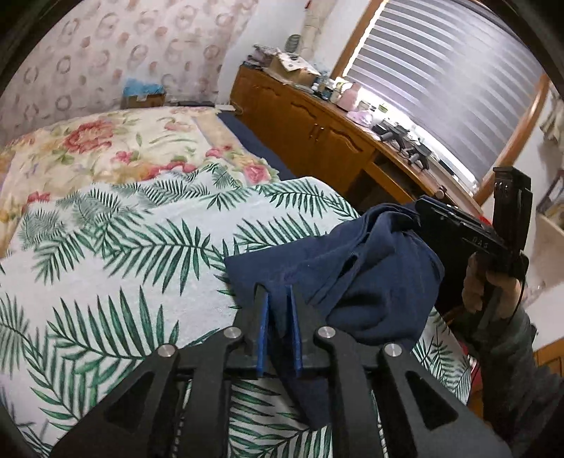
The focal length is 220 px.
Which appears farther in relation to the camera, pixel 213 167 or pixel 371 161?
pixel 371 161

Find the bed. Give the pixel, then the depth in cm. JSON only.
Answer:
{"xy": [116, 226], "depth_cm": 17.1}

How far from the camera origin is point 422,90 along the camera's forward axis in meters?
1.04

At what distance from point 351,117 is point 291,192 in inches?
45.51

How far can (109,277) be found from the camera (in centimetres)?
14.0

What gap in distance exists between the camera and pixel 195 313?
0.516 ft

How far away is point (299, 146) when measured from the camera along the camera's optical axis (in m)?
1.42

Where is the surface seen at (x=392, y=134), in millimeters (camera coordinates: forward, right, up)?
(1076, 672, 595)

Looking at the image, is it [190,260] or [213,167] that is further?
[213,167]

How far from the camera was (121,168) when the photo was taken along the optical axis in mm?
555

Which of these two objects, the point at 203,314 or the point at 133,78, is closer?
the point at 203,314

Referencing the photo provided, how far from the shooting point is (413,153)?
1012 millimetres

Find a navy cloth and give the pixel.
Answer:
(356,278)

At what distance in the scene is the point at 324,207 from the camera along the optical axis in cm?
32.1

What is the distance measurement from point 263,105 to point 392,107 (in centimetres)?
101.5

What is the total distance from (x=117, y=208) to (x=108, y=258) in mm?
409

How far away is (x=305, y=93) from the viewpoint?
4.210 ft

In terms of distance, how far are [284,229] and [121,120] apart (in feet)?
3.50

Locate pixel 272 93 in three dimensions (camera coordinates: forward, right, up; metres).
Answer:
(1.432, -0.061, 1.088)
